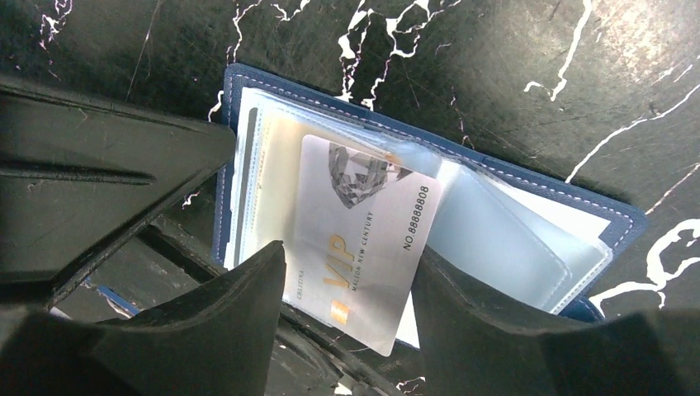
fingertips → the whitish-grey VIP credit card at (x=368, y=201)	3 centimeters
